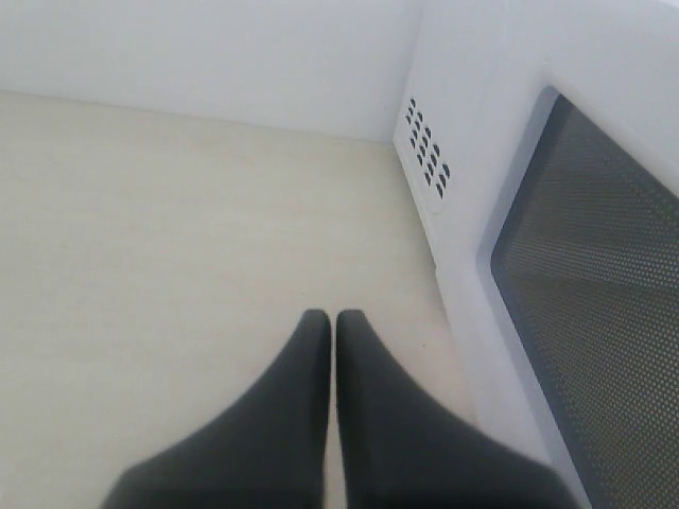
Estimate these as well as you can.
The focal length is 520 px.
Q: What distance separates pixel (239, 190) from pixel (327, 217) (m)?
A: That's roughly 0.096 meters.
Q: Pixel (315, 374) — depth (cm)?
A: 8.4 centimeters or so.
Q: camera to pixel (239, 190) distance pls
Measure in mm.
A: Pixel (239, 190) sits about 532 millimeters away.
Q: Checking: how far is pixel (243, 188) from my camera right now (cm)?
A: I'd estimate 53.7 centimeters.
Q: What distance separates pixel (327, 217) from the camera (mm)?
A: 514 millimeters from the camera.
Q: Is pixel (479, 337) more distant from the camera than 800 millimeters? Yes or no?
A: no
